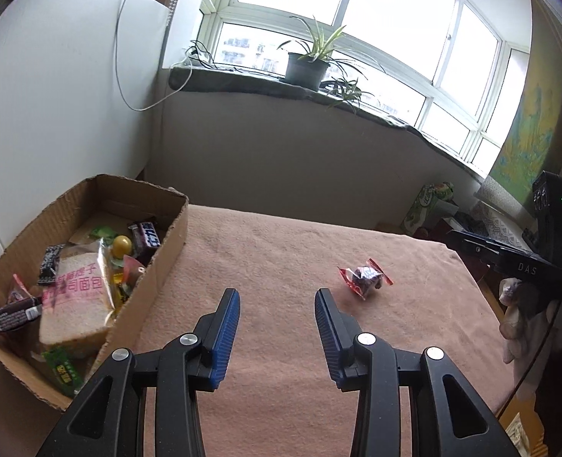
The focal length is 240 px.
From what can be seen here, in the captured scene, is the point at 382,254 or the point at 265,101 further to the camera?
the point at 265,101

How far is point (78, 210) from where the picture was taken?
228mm

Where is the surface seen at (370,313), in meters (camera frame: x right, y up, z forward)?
(0.118, -0.110, 0.278)

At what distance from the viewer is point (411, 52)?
1.142 meters

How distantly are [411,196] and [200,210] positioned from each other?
0.945m

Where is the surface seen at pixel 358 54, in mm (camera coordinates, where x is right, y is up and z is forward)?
(499, 1120, 1150)

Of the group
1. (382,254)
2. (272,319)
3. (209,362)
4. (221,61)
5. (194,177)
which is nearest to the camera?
(209,362)

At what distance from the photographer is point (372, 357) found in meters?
0.062

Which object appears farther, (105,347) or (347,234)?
(347,234)

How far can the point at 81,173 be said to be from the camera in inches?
11.87

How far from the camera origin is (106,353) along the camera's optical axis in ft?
0.354

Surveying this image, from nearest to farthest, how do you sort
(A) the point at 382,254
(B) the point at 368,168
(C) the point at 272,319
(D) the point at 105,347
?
(D) the point at 105,347 → (C) the point at 272,319 → (A) the point at 382,254 → (B) the point at 368,168

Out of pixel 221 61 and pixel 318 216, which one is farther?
pixel 221 61

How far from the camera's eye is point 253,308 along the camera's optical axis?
24.2cm

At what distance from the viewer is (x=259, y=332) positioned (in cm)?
22.2

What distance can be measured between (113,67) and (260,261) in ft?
1.534

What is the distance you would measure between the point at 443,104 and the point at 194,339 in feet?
6.977

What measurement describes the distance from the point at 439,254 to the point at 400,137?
0.515 m

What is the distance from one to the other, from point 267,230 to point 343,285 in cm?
13.6

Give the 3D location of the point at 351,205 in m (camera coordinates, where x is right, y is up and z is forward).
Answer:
(0.285, 0.094, 0.923)

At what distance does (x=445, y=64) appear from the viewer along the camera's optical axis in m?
1.144

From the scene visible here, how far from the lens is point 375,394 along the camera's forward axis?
4.8 cm

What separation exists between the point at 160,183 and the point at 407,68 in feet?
5.525
